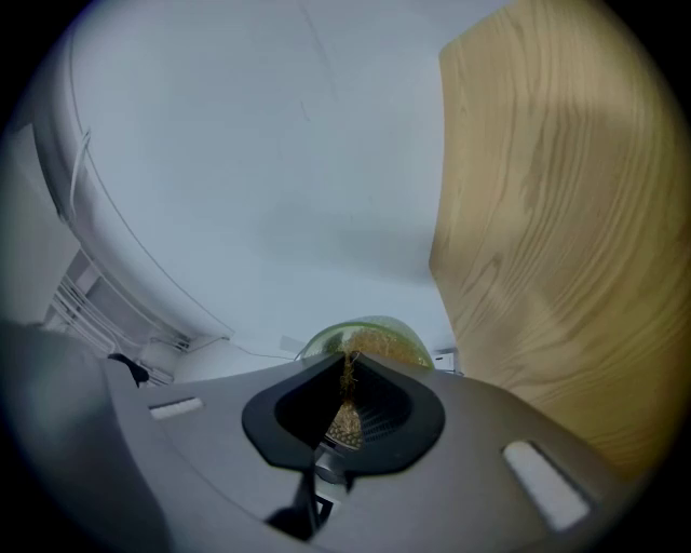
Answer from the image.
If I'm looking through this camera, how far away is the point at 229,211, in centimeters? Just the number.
44
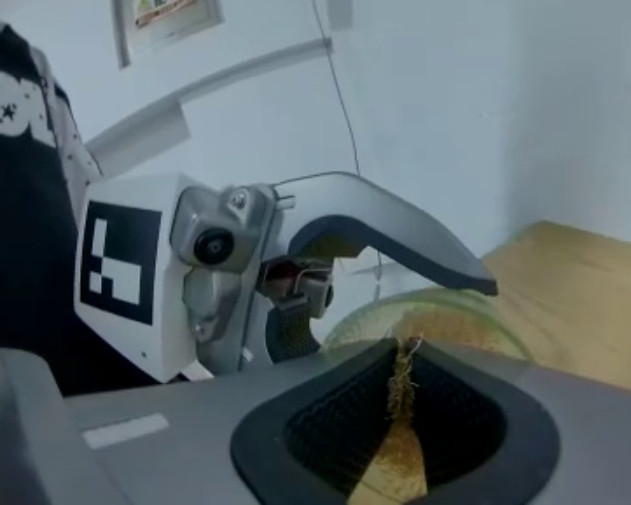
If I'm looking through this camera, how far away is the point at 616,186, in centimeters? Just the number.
22
